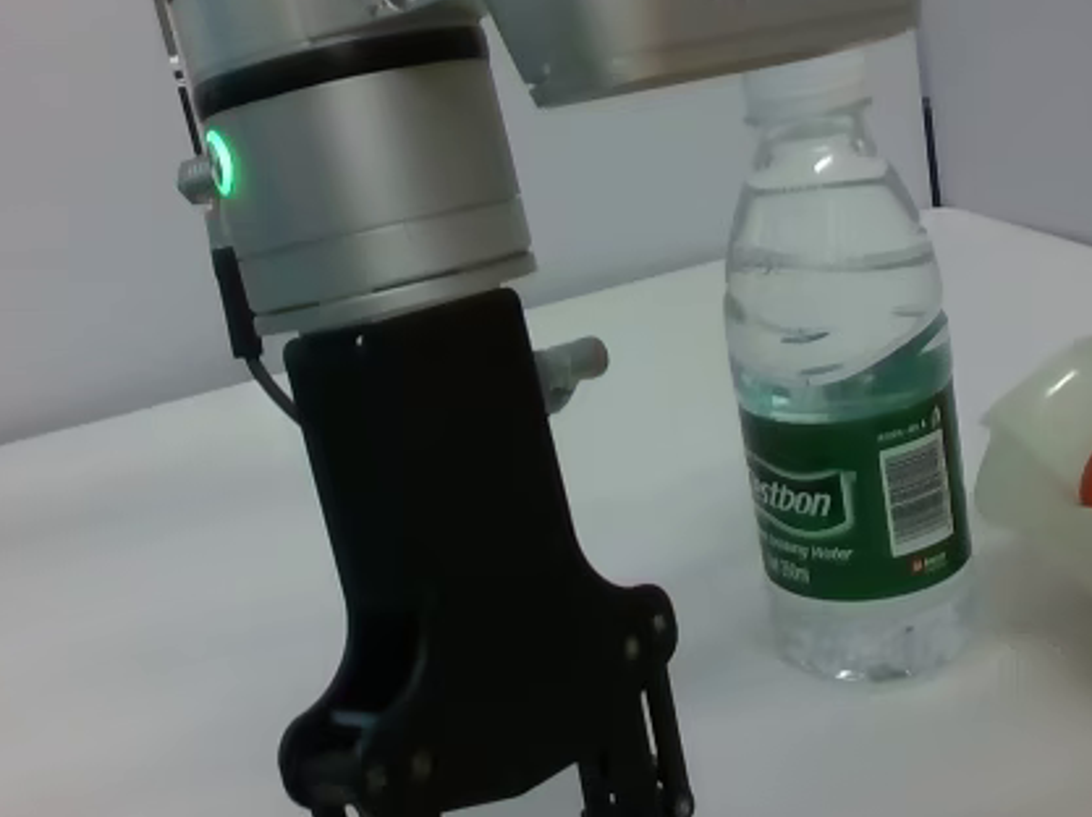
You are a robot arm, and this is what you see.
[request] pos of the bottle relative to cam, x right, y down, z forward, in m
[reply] (0.065, -0.001, 0.409)
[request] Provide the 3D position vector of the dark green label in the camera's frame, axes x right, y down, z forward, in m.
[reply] (0.072, 0.034, 0.419)
